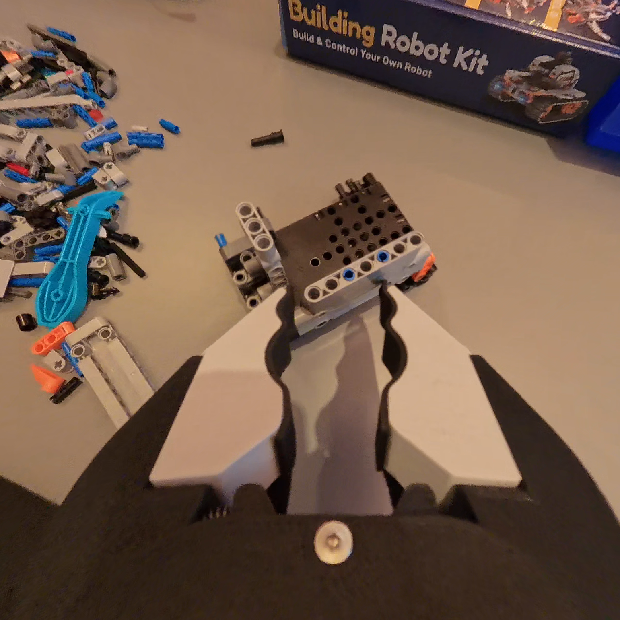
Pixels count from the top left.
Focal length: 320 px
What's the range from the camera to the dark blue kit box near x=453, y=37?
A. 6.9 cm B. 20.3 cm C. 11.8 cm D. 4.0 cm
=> B. 20.3 cm
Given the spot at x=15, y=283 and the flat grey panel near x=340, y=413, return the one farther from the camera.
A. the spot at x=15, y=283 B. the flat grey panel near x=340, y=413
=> A. the spot at x=15, y=283
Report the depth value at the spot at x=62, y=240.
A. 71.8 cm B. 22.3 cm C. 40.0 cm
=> B. 22.3 cm
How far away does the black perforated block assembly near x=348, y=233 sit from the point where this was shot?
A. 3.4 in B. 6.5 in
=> B. 6.5 in
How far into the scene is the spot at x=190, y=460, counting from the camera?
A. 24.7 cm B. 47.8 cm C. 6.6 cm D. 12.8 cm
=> C. 6.6 cm
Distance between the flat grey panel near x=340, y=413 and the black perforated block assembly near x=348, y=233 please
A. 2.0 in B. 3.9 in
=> B. 3.9 in
